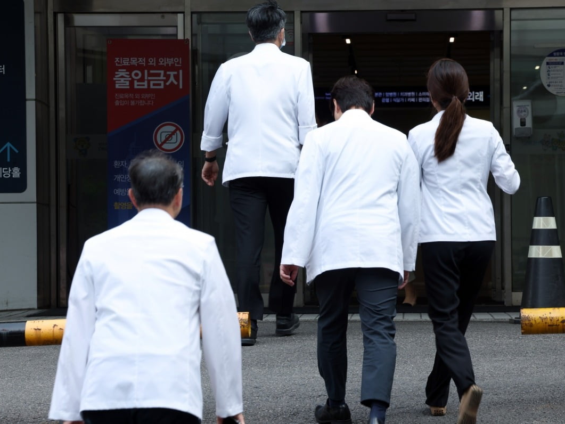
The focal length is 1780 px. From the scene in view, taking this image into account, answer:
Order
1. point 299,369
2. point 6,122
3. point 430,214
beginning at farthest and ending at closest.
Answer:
point 6,122
point 299,369
point 430,214

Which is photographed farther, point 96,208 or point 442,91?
point 96,208

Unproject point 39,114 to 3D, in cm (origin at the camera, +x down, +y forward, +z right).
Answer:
(-93, 1697, -231)

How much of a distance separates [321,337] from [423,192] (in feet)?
2.83

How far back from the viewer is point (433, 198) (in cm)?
797

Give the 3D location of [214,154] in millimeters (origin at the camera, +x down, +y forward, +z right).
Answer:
(-364, 11326, -430)

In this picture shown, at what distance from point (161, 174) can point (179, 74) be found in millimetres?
12182

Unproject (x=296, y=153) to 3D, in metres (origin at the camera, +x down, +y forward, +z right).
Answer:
(-0.38, 11.35, 0.09)

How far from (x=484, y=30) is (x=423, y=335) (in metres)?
5.09

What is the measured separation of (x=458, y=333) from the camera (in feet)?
25.5

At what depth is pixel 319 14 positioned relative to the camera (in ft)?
56.7

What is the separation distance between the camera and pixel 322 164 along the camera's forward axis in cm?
761

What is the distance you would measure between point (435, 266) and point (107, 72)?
9898 millimetres

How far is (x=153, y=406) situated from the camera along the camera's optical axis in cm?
469

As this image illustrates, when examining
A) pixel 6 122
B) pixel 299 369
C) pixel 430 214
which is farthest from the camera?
pixel 6 122

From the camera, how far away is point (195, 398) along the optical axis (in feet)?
15.8

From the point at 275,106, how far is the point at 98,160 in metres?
6.54

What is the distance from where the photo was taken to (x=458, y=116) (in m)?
7.88

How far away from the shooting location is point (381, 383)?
7.16 m

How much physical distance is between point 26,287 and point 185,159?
1965 millimetres

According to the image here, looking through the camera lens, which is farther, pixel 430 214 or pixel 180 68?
pixel 180 68

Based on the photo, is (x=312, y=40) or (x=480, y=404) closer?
(x=480, y=404)

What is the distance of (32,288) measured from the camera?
1693cm
